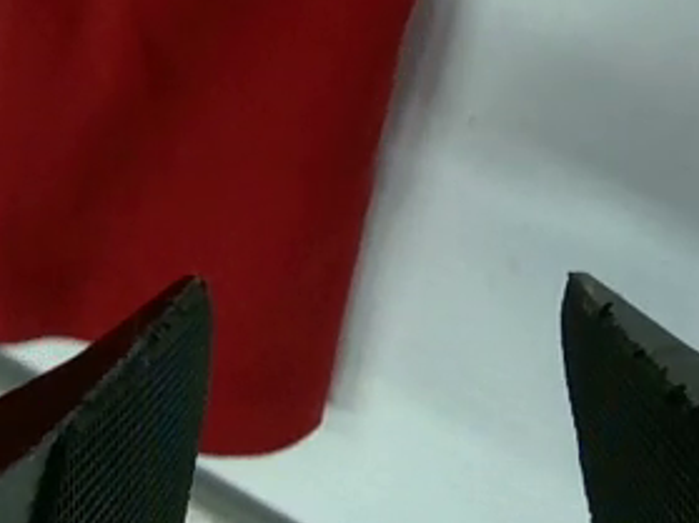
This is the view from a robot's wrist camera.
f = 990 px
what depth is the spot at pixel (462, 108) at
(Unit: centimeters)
Looking through the camera, the spot at pixel (462, 108) is about 19.2 centimeters away.
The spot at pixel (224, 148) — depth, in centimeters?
The camera is separated from the spot at pixel (224, 148) by 20.9 centimeters.
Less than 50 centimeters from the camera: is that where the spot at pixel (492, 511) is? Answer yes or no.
Yes.
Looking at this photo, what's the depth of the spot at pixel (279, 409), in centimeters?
The estimated depth of the spot at pixel (279, 409) from the camera is 23.7 centimeters.
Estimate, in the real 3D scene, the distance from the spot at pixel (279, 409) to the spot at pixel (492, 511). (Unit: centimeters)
As the crow flies, the spot at pixel (279, 409) to the spot at pixel (492, 511) is 5.6 centimeters.
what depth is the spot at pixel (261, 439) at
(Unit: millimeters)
The depth of the spot at pixel (261, 439) is 241 millimeters.
